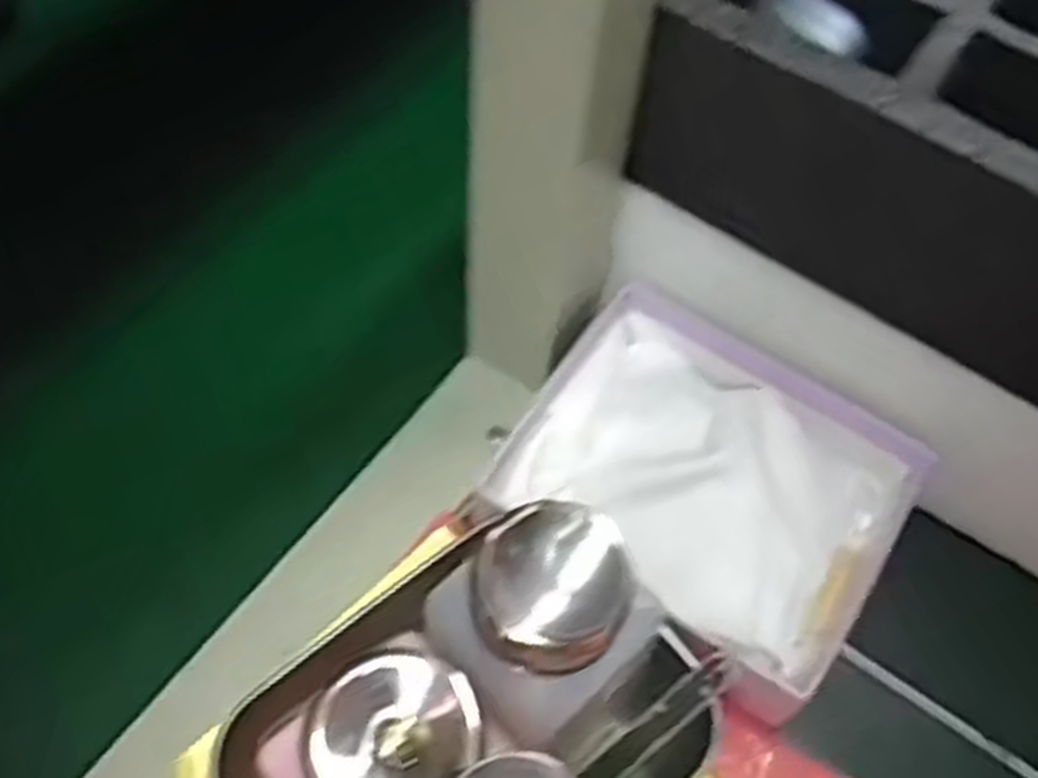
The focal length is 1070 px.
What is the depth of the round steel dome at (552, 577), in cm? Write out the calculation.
Edges: (552, 500), (552, 675)
Physical span ≈ 4.4 cm
Apparent span = 675 − 500 = 175 px
Distance = focal length × physical span / apparent span = 1070 × 4.4 / 175 = 26.9 cm
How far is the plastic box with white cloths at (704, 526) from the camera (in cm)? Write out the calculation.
Edges: (531, 405), (865, 601)
Physical span ≈ 14.4 cm
Apparent span = √((865 − 531)² + (601 − 405)²) = 387 px
Distance = focal length × physical span / apparent span = 1070 × 14.4 / 387 = 39.8 cm
